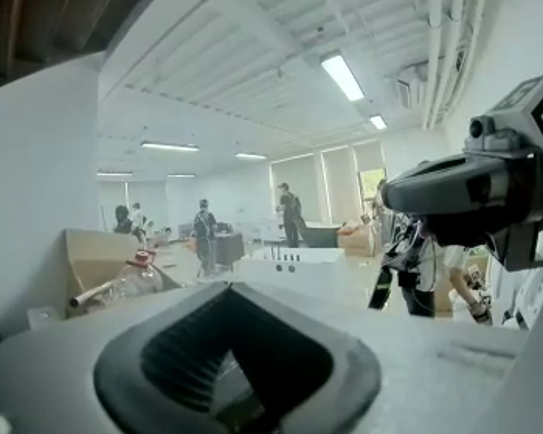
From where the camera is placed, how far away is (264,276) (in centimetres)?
348.6

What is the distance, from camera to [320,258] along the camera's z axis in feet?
10.695

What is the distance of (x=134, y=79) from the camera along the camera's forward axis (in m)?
1.793

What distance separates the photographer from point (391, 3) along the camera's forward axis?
51.15 inches

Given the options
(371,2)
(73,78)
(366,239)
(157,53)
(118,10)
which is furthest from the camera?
(366,239)

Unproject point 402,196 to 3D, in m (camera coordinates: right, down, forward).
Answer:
(0.112, -0.014, 0.193)

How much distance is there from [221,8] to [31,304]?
217.1cm

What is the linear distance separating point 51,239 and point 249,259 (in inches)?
107.66

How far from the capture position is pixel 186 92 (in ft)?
7.573

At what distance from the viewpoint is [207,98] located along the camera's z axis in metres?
2.551

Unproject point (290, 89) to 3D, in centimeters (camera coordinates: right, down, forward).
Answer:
(29.0, -157.4, 265.1)

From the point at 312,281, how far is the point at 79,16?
3488 millimetres

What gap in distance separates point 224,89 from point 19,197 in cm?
227.7

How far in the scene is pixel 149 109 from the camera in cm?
246.7

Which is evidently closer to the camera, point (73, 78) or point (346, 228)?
point (73, 78)

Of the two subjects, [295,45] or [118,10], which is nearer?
[118,10]

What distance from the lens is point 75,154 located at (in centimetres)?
118.0

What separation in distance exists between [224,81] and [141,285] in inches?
86.53

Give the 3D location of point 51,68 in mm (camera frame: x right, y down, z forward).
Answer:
(-1417, -921, 902)

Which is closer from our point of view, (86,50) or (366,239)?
(86,50)

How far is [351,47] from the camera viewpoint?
1872 millimetres

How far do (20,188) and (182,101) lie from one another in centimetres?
208.2

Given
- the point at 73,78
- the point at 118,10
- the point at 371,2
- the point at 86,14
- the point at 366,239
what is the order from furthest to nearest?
the point at 366,239 > the point at 371,2 > the point at 73,78 > the point at 118,10 > the point at 86,14
